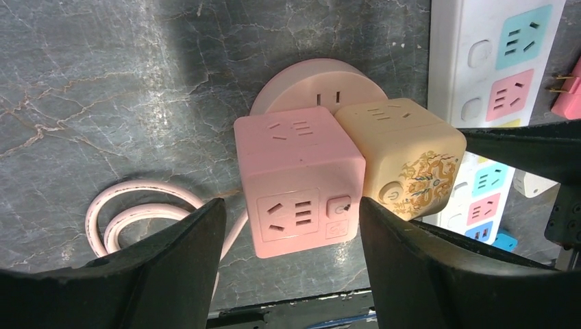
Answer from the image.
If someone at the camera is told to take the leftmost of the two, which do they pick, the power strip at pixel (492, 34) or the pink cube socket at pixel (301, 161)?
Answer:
the pink cube socket
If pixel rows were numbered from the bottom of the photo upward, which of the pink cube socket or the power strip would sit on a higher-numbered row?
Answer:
the power strip
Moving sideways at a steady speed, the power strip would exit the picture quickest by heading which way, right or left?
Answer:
right
